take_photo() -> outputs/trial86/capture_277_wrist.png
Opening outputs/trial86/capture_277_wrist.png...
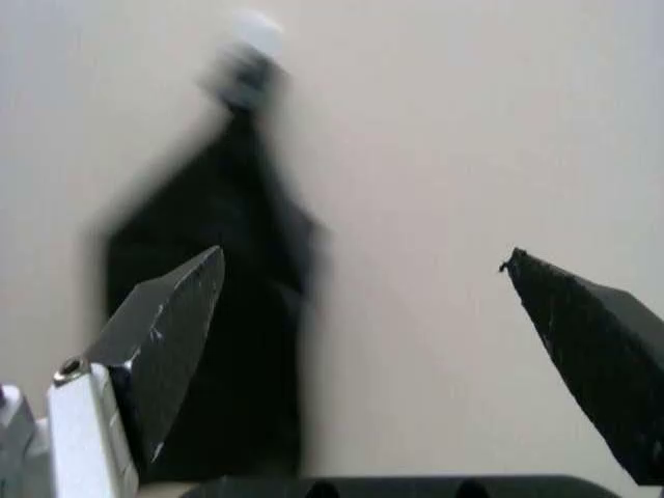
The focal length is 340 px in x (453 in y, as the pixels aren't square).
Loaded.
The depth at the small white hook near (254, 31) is 38 centimeters.
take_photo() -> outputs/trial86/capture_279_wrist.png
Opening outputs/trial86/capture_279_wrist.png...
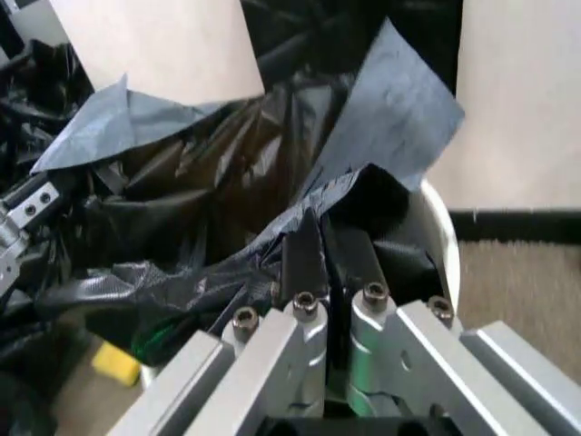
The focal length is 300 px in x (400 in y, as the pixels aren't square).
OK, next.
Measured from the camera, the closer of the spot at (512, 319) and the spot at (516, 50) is the spot at (516, 50).
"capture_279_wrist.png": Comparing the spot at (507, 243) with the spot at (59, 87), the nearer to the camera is the spot at (507, 243).
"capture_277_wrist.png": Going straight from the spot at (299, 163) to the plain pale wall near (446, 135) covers 16 centimeters.
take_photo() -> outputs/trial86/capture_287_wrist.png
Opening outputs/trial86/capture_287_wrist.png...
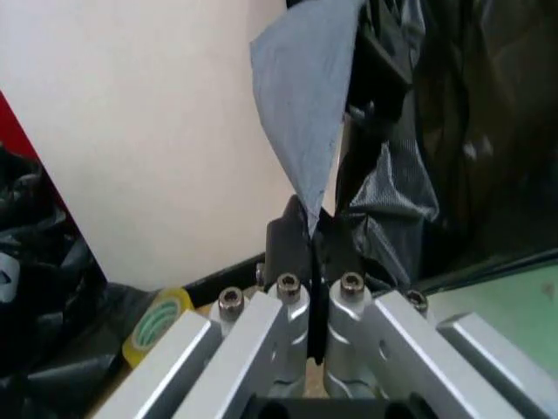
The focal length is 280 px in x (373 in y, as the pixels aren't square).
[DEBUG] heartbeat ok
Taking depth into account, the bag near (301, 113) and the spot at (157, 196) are 50 centimeters apart.
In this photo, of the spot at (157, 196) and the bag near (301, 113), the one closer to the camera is the bag near (301, 113).
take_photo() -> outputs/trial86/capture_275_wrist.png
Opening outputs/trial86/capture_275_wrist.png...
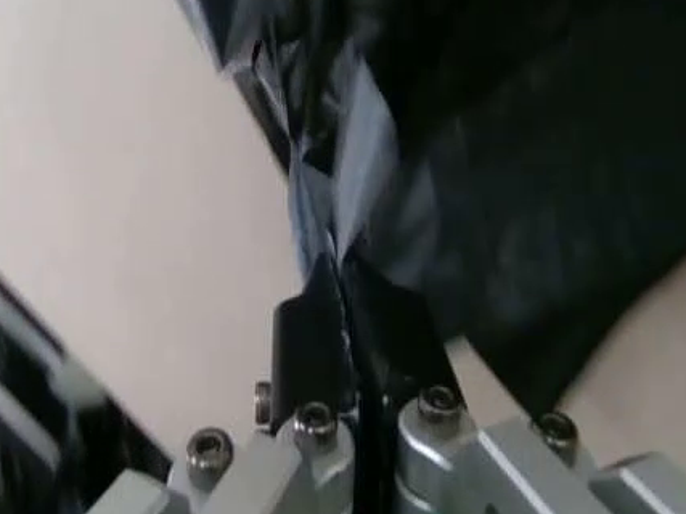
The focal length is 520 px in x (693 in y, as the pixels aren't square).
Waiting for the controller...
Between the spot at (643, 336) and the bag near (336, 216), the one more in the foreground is the bag near (336, 216).
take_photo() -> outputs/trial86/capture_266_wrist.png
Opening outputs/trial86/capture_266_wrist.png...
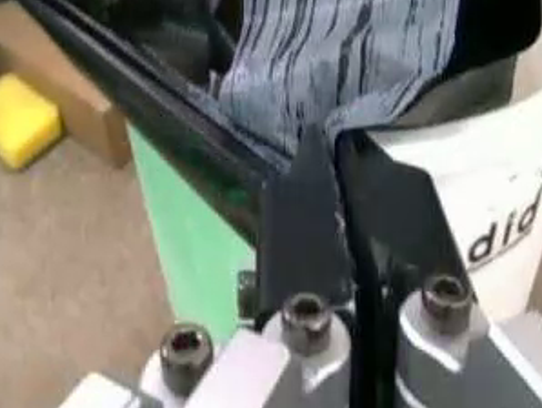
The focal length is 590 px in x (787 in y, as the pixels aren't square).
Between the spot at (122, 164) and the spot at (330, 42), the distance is 54 centimeters.
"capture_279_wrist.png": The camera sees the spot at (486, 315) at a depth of 46 centimeters.
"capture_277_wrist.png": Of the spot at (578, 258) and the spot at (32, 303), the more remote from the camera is the spot at (32, 303).
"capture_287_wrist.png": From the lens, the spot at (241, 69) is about 48 centimeters away.
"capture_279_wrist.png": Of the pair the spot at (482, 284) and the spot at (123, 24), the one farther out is the spot at (123, 24).
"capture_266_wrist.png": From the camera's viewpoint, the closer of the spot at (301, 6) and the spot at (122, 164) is the spot at (301, 6).
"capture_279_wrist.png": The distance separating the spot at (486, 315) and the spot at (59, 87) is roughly 106 centimeters.
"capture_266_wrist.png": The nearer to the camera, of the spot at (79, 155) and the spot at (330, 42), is the spot at (330, 42).
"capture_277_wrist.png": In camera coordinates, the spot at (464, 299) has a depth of 37 centimeters.
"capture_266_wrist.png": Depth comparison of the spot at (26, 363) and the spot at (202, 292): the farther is the spot at (26, 363).
